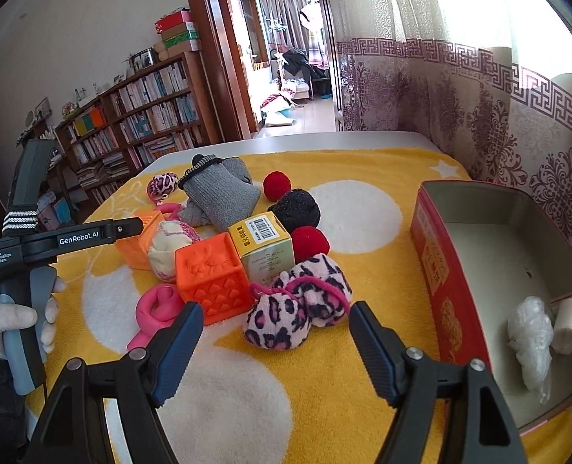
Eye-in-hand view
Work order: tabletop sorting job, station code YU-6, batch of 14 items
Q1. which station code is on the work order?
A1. Station code YU-6

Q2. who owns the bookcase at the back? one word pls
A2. Unknown

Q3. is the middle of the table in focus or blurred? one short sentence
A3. The middle of the table is in focus.

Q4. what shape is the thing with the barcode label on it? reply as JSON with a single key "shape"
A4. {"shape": "box"}

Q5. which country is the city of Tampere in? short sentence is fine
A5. Tampere is in Finland.

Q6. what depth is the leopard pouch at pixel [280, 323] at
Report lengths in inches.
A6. ~5.8 inches

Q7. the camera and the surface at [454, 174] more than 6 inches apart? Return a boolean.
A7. true

